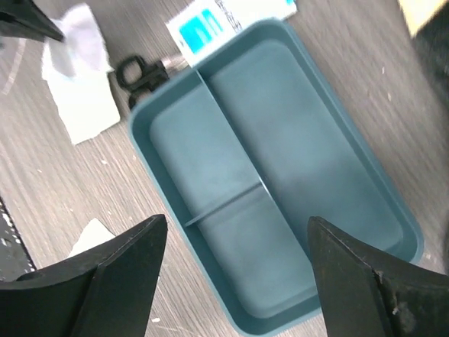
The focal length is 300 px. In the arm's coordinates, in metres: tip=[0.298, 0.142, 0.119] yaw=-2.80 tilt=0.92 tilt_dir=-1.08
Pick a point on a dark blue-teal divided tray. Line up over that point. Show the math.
Dark blue-teal divided tray: at (248, 143)
Spot straight below the gripper: (261, 211)
Gap right in the picture ≈ -0.010 m
Gap up in the picture ≈ 0.059 m
Picture right, in the arm's axes = (cos(yaw), sin(yaw)) = (cos(-2.80), sin(-2.80)) = (-0.942, -0.335)
Picture up, in the arm's axes = (-sin(yaw), cos(yaw)) = (0.335, -0.942)
Move = gap right × picture right + gap up × picture up = -0.010 × (-0.942, -0.335) + 0.059 × (0.335, -0.942) = (0.029, -0.052) m
Target = tip + move = (0.298, 0.142) + (0.029, -0.052) = (0.327, 0.090) m
Length of the move = √(0.029² + (-0.052)²) = 0.060 m
Lined up before the move (within 0.02 m)? 0.060 ≥ 0.02, so no
